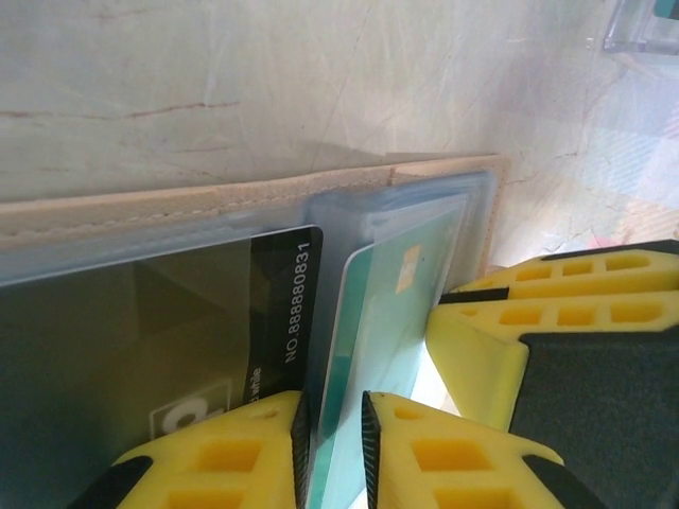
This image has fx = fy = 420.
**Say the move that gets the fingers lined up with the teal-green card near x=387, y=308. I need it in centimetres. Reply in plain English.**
1.2 cm right and 1.8 cm up.

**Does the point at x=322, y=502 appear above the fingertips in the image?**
No.

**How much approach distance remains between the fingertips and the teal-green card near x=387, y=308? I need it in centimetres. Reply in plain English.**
That'd be 1.5 cm.

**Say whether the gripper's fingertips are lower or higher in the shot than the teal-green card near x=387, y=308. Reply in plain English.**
In the shot, the gripper's fingertips appear lower than the teal-green card near x=387, y=308.

